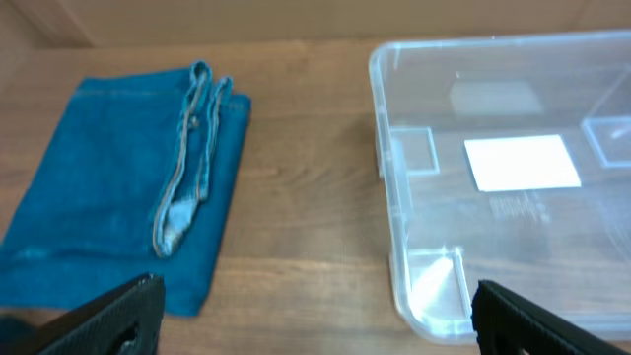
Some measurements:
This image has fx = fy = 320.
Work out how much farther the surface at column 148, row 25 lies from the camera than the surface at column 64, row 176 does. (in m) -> 0.132 meters
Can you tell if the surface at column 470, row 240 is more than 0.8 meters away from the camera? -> Nope
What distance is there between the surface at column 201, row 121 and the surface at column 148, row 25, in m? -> 0.259 meters
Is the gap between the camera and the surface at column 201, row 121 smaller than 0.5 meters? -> Yep
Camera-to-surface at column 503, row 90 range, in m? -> 0.374 meters
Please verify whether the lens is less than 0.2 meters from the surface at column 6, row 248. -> Nope
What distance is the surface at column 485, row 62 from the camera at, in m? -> 0.340 meters
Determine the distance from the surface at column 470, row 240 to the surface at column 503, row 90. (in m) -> 0.180 meters
